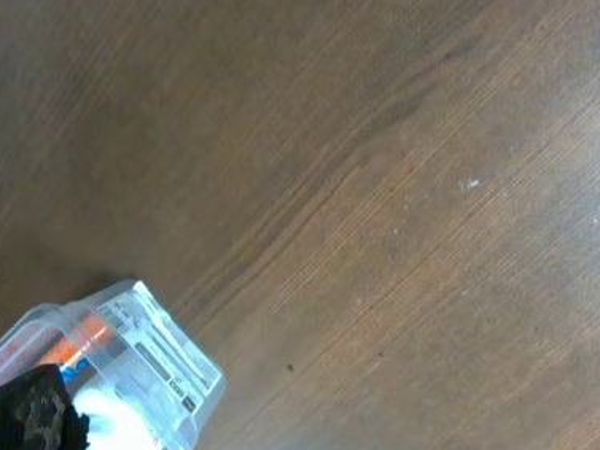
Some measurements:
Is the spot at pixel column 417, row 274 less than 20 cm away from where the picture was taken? nope
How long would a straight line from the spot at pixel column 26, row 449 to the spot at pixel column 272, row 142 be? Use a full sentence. Going straight from the spot at pixel column 26, row 449 to the spot at pixel column 272, row 142 covers 28 cm.
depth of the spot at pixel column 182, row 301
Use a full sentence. The spot at pixel column 182, row 301 has a depth from the camera of 39 cm.
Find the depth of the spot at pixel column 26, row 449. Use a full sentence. In this image, the depth of the spot at pixel column 26, row 449 is roughly 8 cm.
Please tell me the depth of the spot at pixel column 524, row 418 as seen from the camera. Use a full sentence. In this image, the depth of the spot at pixel column 524, row 418 is roughly 35 cm.
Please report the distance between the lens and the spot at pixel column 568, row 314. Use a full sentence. The distance from the camera to the spot at pixel column 568, row 314 comes out to 33 cm.
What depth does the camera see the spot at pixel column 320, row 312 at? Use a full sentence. The depth of the spot at pixel column 320, row 312 is 37 cm.
